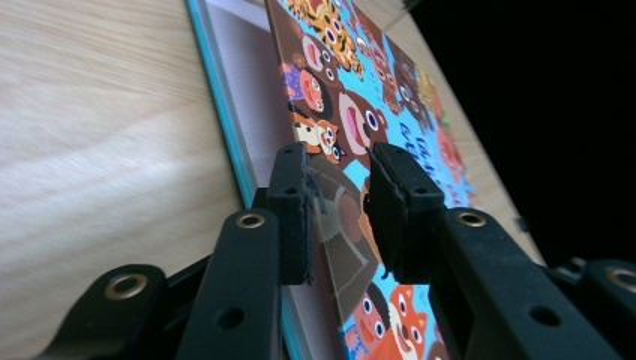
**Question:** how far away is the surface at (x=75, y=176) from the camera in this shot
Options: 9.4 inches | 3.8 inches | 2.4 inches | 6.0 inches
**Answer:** 3.8 inches

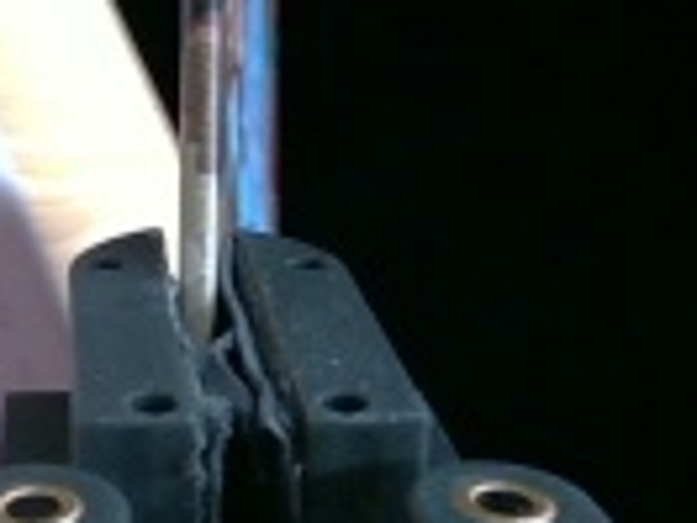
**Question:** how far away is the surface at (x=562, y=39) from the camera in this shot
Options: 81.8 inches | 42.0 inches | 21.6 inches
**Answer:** 21.6 inches

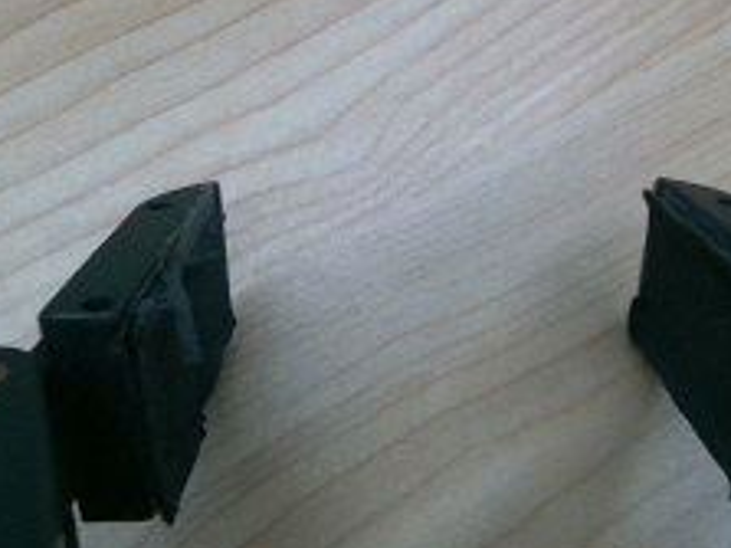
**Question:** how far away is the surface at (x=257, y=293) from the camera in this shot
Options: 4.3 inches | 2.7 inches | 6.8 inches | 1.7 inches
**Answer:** 4.3 inches

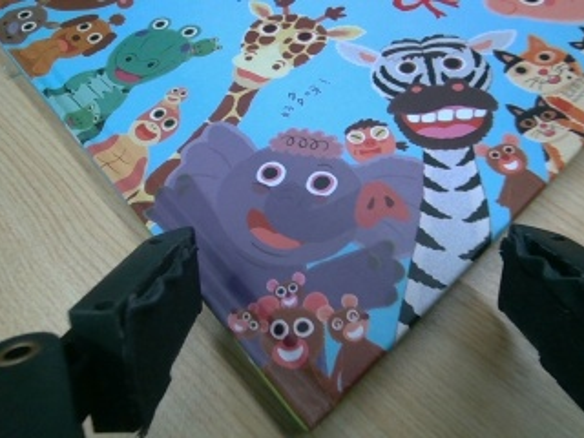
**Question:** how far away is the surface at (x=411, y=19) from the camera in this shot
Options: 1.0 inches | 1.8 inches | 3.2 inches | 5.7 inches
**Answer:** 5.7 inches

